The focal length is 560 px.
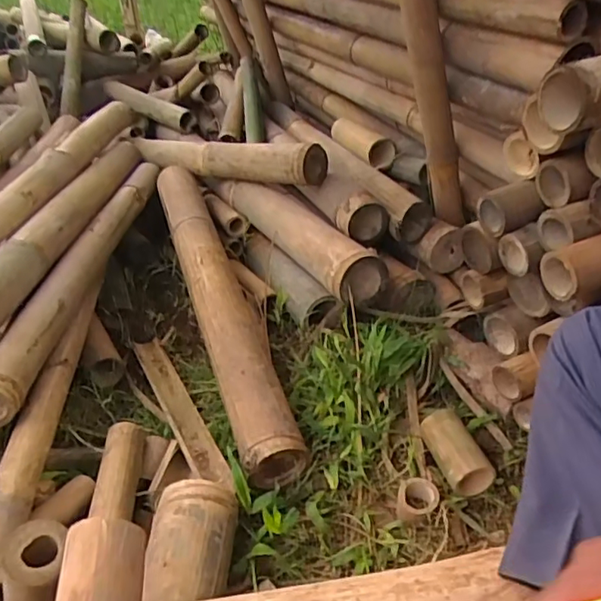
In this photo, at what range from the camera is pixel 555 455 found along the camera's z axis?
0.474 m

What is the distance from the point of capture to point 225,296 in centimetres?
88.8

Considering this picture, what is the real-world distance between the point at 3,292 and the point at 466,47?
739 mm

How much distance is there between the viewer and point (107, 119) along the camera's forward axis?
4.523 feet

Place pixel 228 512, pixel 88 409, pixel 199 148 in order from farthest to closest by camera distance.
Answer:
pixel 199 148 → pixel 88 409 → pixel 228 512

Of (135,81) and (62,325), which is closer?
(62,325)

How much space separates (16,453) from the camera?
1.962ft

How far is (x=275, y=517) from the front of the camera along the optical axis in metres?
0.599

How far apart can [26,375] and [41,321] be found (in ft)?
0.345

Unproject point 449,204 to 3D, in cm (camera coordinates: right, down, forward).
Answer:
(27.7, -17.8, 103.8)

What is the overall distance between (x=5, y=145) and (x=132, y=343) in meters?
0.595

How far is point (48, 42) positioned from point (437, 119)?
1.681 meters

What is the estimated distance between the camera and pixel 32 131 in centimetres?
124.7

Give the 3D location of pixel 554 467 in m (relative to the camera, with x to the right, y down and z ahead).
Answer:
(0.214, 0.141, 0.470)

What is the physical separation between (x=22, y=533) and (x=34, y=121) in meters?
1.057

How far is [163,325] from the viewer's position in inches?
39.62

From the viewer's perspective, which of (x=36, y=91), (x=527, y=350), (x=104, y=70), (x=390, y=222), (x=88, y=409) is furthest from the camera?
(x=104, y=70)

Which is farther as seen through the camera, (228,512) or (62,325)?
(62,325)

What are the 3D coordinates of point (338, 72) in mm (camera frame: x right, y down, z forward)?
(96, -572, 1398)

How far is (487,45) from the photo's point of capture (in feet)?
2.615

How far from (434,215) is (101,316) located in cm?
64.9

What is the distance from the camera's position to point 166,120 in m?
1.599
